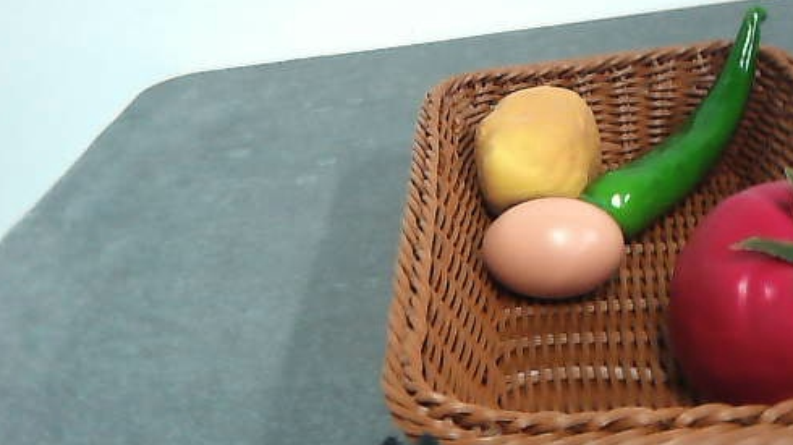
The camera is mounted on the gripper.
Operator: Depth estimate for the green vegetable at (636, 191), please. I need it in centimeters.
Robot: approx. 34.3 cm
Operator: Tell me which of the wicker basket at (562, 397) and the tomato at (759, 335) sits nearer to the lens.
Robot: the tomato
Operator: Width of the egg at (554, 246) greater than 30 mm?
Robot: yep
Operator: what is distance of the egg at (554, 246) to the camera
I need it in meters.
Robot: approx. 0.302 m
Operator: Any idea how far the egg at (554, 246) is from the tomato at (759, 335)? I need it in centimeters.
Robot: approx. 10.1 cm
